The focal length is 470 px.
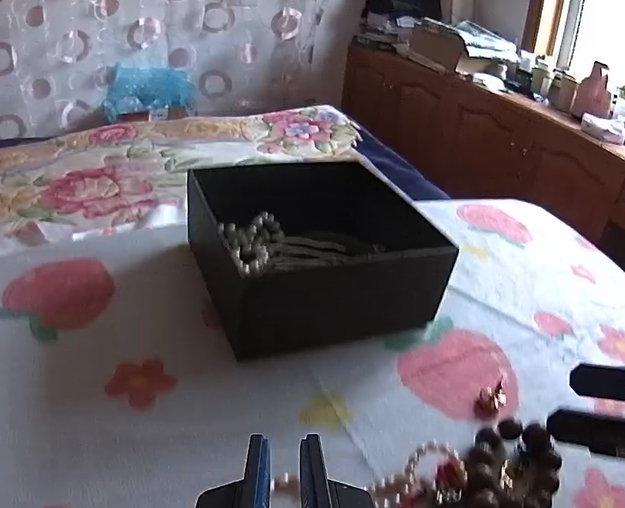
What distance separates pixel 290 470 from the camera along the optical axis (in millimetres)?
186

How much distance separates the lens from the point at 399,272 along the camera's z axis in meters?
0.24

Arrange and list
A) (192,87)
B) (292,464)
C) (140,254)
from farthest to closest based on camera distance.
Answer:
(192,87) > (140,254) > (292,464)

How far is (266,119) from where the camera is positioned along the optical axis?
4.711 ft

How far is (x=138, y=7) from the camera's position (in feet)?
5.60

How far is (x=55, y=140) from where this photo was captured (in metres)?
1.20

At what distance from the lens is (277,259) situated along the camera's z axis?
0.29m

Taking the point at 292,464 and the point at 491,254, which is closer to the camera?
the point at 292,464

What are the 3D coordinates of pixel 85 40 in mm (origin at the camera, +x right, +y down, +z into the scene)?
(-917, -937, 1663)

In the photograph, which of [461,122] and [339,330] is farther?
[461,122]

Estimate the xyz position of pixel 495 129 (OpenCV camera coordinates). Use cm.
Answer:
(64.6, -45.9, 154.8)

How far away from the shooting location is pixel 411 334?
0.28 metres

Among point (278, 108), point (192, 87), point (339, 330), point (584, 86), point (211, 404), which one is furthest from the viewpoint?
point (278, 108)

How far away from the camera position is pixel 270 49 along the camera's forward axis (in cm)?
202.6

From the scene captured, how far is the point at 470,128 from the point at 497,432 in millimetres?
1628

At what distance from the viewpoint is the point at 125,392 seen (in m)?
0.21

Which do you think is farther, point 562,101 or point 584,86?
point 562,101

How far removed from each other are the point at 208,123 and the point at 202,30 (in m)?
0.82

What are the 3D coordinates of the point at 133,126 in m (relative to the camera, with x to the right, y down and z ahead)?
(-0.521, -0.395, 1.295)

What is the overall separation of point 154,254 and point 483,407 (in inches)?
9.11

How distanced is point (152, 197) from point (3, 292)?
745mm

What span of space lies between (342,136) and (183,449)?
1295mm

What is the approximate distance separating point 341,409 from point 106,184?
0.98 metres
